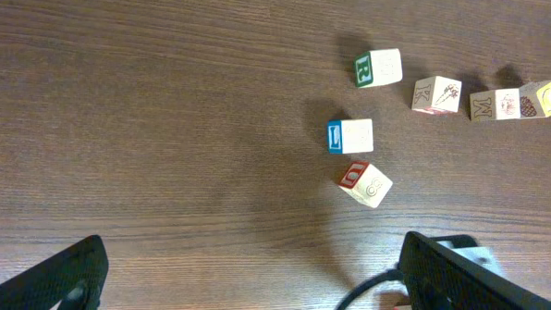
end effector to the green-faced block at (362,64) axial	22.0cm
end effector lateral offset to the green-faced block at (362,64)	Right: 10.2cm
